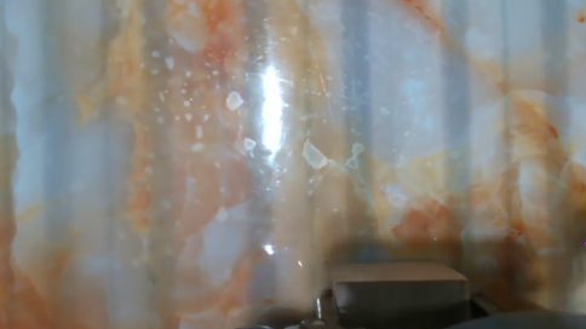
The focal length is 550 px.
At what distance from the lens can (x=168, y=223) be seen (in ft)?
0.818

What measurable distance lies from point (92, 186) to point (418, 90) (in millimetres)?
154

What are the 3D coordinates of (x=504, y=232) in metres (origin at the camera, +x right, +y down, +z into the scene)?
(0.096, 0.031, 0.247)

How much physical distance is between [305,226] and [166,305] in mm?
72

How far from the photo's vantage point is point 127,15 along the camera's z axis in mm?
252

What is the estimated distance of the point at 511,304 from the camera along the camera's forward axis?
246 mm

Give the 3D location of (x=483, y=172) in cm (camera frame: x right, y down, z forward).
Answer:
(8.7, 0.4, 24.8)

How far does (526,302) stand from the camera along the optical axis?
24.6 centimetres

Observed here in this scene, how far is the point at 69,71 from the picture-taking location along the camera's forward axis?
0.825 feet

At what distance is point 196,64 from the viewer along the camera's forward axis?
25.1 centimetres

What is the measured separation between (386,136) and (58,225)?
15.4cm

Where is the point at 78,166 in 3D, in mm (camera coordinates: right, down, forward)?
(-97, 1, 250)

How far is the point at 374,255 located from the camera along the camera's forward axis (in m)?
0.248

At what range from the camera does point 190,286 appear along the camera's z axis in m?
0.248

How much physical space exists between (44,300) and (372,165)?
160 mm

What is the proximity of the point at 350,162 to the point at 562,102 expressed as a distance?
0.329ft

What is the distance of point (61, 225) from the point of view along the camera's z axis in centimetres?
25.0

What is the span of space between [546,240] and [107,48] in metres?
0.217
